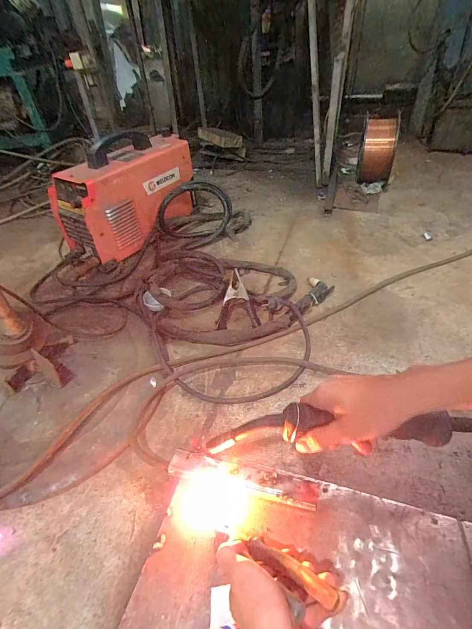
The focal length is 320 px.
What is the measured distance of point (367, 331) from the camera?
702 mm

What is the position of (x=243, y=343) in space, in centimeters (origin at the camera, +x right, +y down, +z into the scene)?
(1.5, 6.0, 68.1)

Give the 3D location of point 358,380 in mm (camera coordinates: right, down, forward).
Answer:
(131, 70, 347)

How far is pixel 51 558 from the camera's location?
0.433m

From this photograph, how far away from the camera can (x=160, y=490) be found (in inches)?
19.04

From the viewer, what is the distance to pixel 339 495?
43.2cm

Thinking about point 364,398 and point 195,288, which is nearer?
point 364,398

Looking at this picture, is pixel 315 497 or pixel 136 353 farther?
pixel 136 353

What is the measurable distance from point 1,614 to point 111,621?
13.9cm

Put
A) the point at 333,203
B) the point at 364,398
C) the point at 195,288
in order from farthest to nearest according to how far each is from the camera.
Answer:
1. the point at 333,203
2. the point at 195,288
3. the point at 364,398

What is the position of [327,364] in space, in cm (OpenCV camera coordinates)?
(18.0, 9.8, 63.8)

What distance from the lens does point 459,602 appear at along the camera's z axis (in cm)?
34.7

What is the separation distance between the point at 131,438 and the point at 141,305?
34.3 centimetres

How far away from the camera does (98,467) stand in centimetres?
51.2

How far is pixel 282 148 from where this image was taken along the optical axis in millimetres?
1530

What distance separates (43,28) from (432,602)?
2.500 metres

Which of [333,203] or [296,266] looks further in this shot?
[333,203]

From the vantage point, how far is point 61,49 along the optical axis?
5.571 feet

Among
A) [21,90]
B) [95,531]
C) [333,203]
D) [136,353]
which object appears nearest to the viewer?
[95,531]

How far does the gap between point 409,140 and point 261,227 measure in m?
0.915

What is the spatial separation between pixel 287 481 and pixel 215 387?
0.227 metres

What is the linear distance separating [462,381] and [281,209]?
962 millimetres

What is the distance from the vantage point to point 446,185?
3.899 feet
